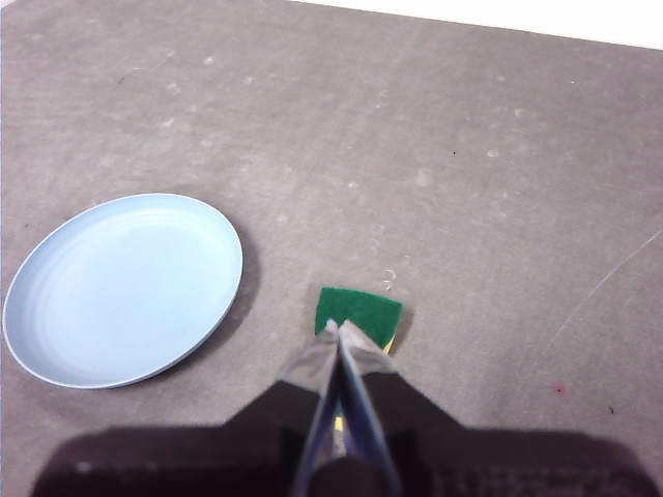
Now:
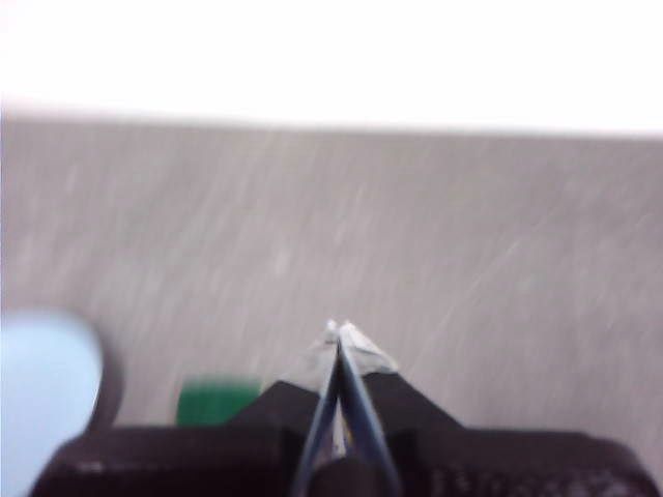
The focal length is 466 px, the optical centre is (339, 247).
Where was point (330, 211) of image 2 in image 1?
[481, 130]
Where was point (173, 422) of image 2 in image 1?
[305, 330]
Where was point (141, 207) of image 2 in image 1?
[277, 100]
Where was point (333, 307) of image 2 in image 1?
[476, 239]
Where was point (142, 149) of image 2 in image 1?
[279, 35]
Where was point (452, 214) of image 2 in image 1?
[629, 152]
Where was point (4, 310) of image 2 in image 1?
[146, 188]
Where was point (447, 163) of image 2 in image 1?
[629, 87]
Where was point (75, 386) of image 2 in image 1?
[212, 276]
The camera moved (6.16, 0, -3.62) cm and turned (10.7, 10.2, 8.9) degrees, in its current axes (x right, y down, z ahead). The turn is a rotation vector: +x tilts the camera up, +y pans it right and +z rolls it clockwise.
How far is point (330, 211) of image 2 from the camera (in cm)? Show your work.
Same point in image 1: (481, 130)
Lens distortion: small
Without the rotation = (481, 130) rotated by (-10.7, -10.2, -8.9) degrees = (379, 209)
Shift in x = 379 − 330 = 49 px
Pixels from centre = 379 − 339 = 40 px
Depth = (focal length × move right − pixels from centre × move ahead) ÷ shift = (466 × 6.16 − 40 × (-3.62)) ÷ 49 = (2870.56 − (-144.8)) ÷ 49 = 3015.36 ÷ 49 = 61.5 cm
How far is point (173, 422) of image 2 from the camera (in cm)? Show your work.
Same point in image 1: (305, 330)
Lens distortion: small
Without the rotation = (305, 330) rotated by (-10.7, -10.2, -8.9) degrees = (237, 439)
Shift in x = 237 − 173 = 64 px
Pixels from centre = 237 − 339 = -102 px
Depth = (focal length × move right − pixels from centre × move ahead) ÷ shift = (466 × 6.16 − (-102) × (-3.62)) ÷ 64 = (2870.56 − 369.24) ÷ 64 = 2501.32 ÷ 64 = 39.1 cm
